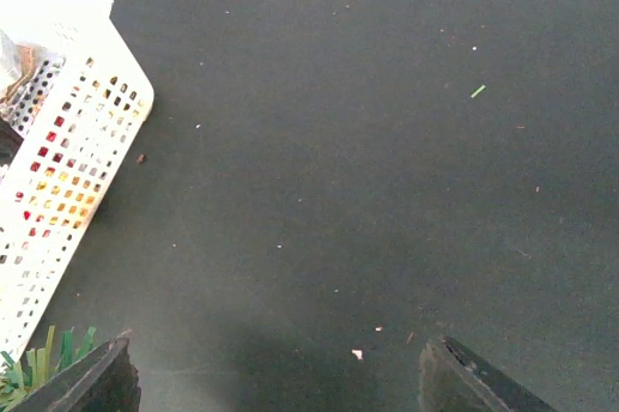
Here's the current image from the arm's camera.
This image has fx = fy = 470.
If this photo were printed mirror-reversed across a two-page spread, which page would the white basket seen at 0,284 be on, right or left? right
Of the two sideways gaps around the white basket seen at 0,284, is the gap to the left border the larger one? no
